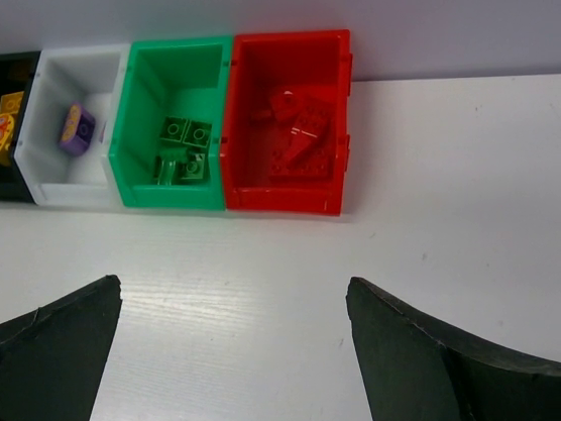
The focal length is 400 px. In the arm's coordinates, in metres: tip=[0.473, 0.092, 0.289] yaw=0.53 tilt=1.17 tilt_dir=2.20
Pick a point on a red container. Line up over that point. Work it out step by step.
Red container: at (284, 150)
Where the gripper would land: (304, 328)
Gap right in the image ~ -0.013 m
Gap up in the image ~ 0.192 m
Image right, in the arm's axes = (cos(yaw), sin(yaw)) = (cos(0.53), sin(0.53)) = (0.863, 0.506)
Image up, in the arm's axes = (-sin(yaw), cos(yaw)) = (-0.506, 0.863)
Move = gap right * image right + gap up * image up = -0.013 * (0.863, 0.506) + 0.192 * (-0.506, 0.863) = (-0.108, 0.159) m
New position = tip + move = (0.473, 0.092) + (-0.108, 0.159) = (0.365, 0.251) m
Length of the move = sqrt((-0.108)**2 + 0.159**2) = 0.192 m
Lined up before moving (within 0.02 m)? 0.192 >= 0.02, so no
